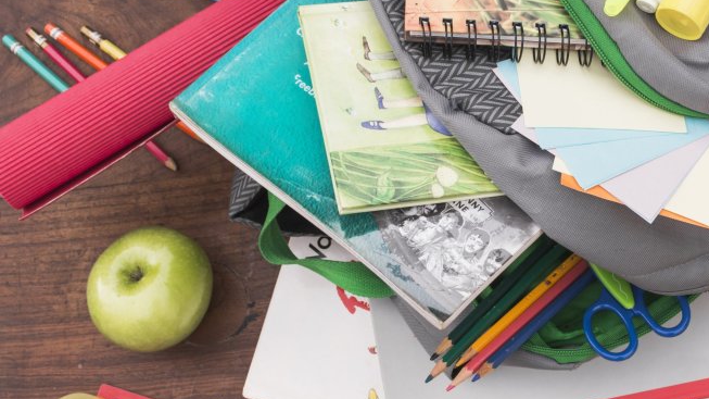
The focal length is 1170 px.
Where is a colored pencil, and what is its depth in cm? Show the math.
Pixel: (99, 67)
Edge pixels: (51, 23), (176, 170)
Span in the image = √((176 − 51)² + (170 − 23)²) = 193 px
Real span ≈ 12.8 cm
Distance from the camera = focal length × real span / span in the image = 1170 × 12.8 / 193 = 77.6 cm
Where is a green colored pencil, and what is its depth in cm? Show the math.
Pixel: (501, 308)
Edge pixels: (426, 379), (564, 247)
Span in the image = √((564 − 426)² + (379 − 247)²) = 191 px
Real span ≈ 11.6 cm
Distance from the camera = focal length × real span / span in the image = 1170 × 11.6 / 191 = 71.1 cm
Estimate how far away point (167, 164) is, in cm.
77.5
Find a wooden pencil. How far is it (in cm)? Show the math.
Pixel: (520, 322)
Edge pixels: (447, 389), (587, 263)
Span in the image = √((587 − 447)² + (389 − 263)²) = 188 px
Real span ≈ 11.5 cm
Distance from the camera = focal length × real span / span in the image = 1170 × 11.5 / 188 = 71.6 cm
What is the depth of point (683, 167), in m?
0.623
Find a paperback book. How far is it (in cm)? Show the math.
Pixel: (379, 119)
Edge pixels: (309, 5), (429, 201)
Span in the image = √((429 − 309)² + (201 − 5)²) = 230 px
Real span ≈ 12.9 cm
Distance from the camera = focal length × real span / span in the image = 1170 × 12.9 / 230 = 65.6 cm
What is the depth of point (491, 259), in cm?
66.0
